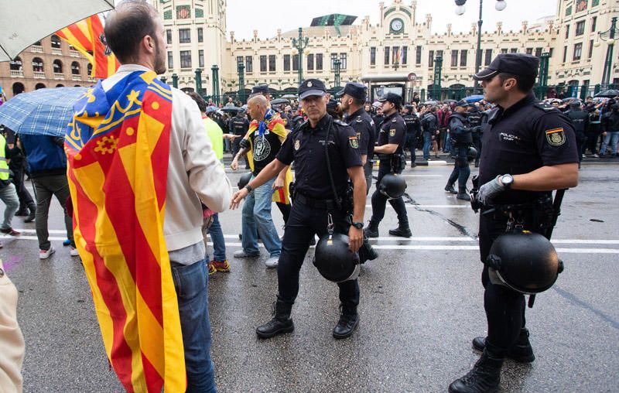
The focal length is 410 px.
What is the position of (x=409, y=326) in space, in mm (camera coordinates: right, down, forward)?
(819, 1066, 3354)

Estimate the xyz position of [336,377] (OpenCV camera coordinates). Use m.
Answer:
(0.18, 1.20, 2.72)

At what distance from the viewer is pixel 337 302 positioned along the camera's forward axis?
3.80 m

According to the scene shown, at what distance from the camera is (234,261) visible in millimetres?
4922

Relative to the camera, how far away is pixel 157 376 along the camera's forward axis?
1788 mm

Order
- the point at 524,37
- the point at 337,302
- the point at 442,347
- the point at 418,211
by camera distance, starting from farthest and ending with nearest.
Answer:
the point at 524,37, the point at 418,211, the point at 337,302, the point at 442,347

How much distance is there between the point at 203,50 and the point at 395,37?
26.2 metres

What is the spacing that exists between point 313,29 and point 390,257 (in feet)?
257

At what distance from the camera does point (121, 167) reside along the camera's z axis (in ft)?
5.42

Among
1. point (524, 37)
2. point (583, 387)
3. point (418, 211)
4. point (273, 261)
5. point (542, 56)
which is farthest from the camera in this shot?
point (524, 37)

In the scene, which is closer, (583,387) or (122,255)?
(122,255)

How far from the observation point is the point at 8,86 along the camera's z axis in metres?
46.1

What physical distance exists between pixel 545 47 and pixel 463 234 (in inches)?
2383

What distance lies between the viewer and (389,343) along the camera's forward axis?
311cm

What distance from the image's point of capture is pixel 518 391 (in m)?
2.56

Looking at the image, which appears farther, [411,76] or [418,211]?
[411,76]

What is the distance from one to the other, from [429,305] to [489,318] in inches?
45.1

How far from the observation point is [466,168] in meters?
8.12

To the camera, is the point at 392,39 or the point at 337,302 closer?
the point at 337,302

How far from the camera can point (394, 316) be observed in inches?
139

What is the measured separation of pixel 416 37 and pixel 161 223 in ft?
194

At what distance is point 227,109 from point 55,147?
46.8 ft

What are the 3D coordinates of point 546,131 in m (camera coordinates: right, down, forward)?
(1.33, -0.37, 2.30)
